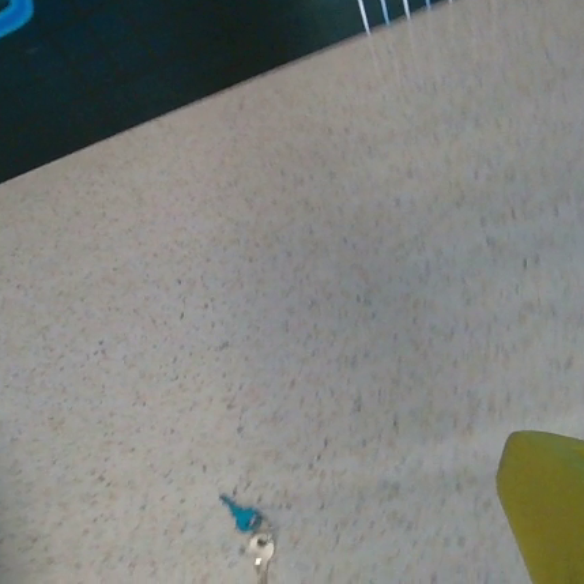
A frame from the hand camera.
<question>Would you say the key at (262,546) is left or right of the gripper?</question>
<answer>Right</answer>
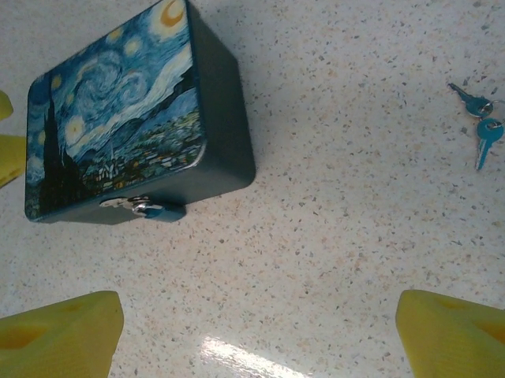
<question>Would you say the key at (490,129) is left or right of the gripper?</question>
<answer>Right</answer>
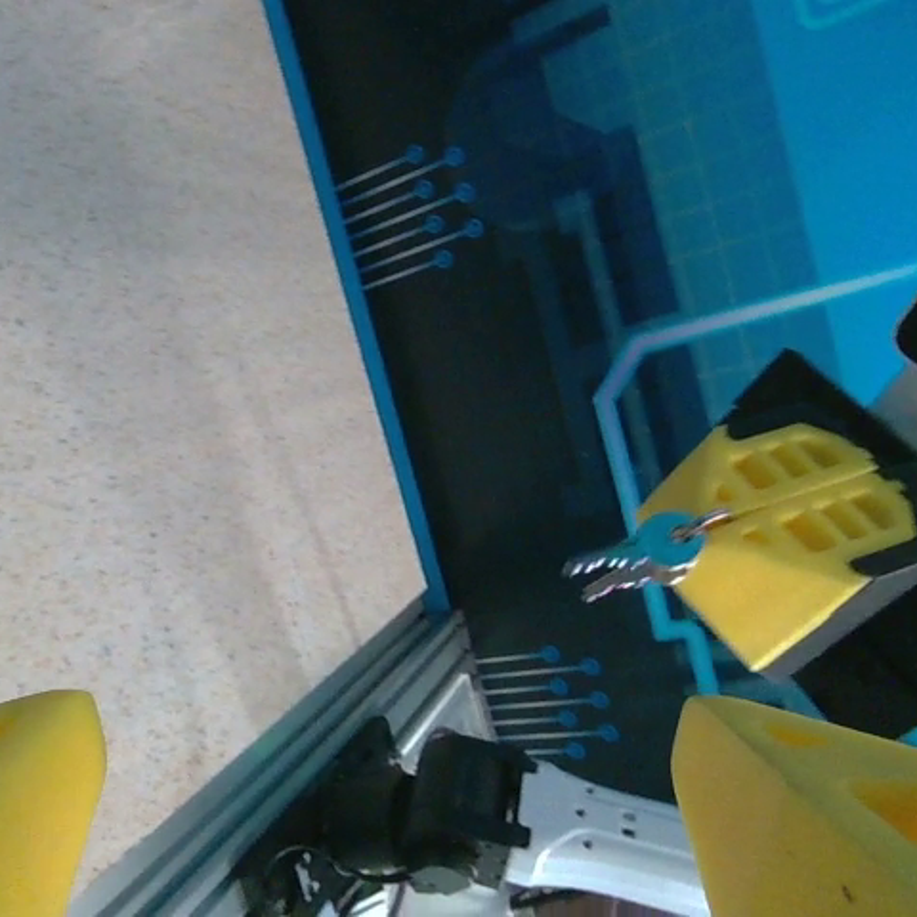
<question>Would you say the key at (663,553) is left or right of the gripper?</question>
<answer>Right</answer>
